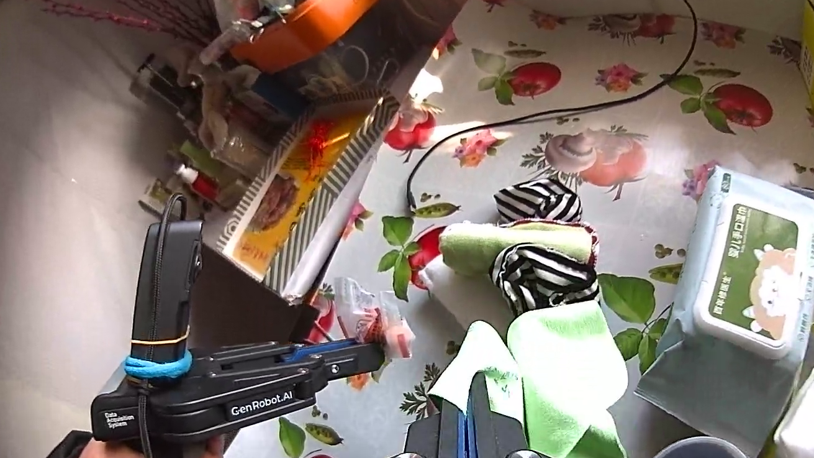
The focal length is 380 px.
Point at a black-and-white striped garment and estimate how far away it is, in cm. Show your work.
Position in the image: (536, 276)
Opposite edges: (496, 284), (590, 264)
Size in the image = sqrt((590 - 496)**2 + (284 - 264)**2) = 96 px
Actual size ~ 6.5 cm
Depth = focal length * actual size / size in the image = 380 * 6.5 / 96 = 25.7 cm
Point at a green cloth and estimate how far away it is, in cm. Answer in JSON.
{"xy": [470, 246], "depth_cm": 26.6}
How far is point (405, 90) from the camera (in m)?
0.544
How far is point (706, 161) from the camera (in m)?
0.272
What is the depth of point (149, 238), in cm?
13.7
